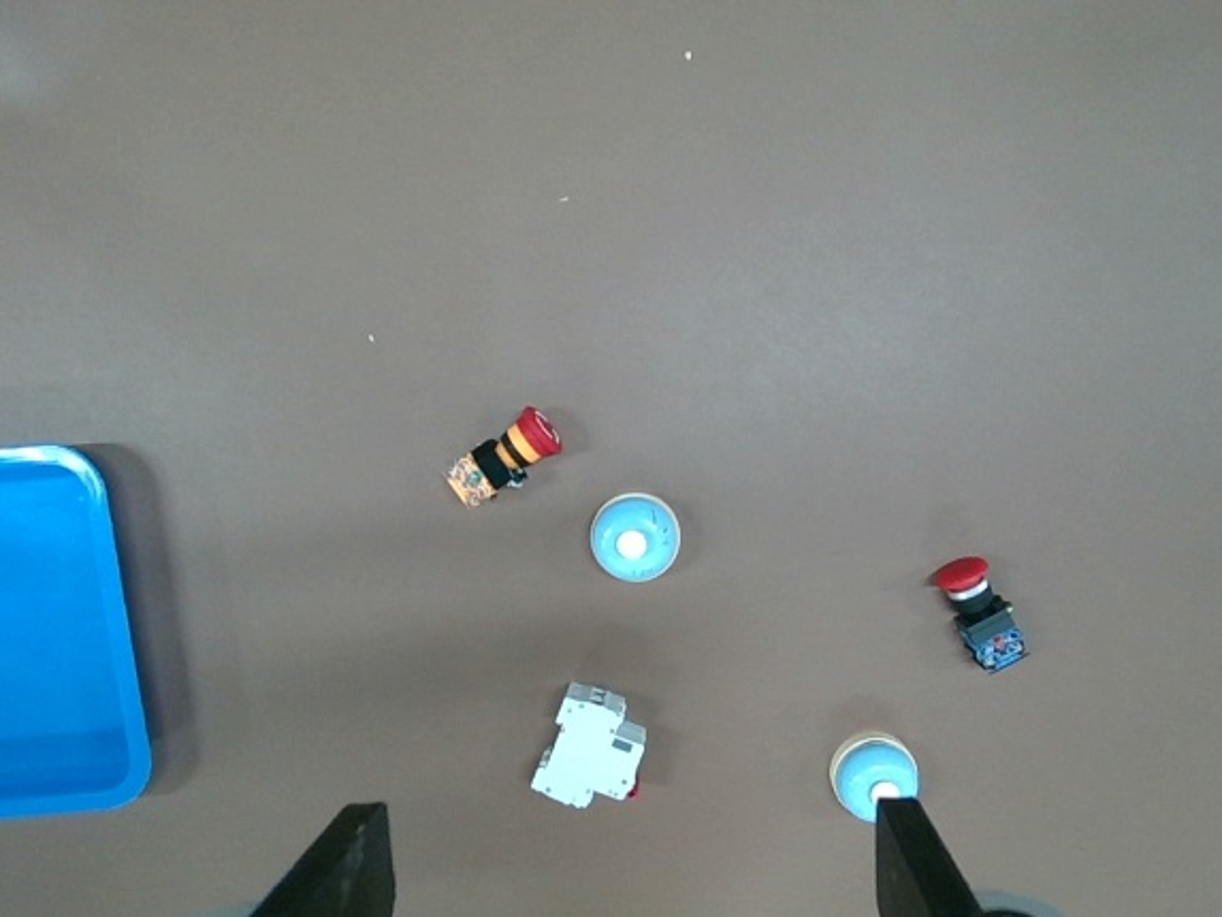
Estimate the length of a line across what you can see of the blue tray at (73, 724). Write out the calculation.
Physical span ~ 25.8 cm
Edge pixels: (75, 453), (75, 809)
Apparent span = 809 - 453 = 356 px
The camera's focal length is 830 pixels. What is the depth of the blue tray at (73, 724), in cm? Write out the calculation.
Distance from the camera = focal length * physical span / apparent span = 830 * 25.8 / 356 = 60.2 cm
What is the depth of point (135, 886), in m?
0.630
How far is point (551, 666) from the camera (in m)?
0.611
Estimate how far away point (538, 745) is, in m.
0.619
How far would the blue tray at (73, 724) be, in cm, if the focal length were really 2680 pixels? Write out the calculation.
Distance from the camera = focal length * physical span / apparent span = 2680 * 25.8 / 356 = 194.2 cm
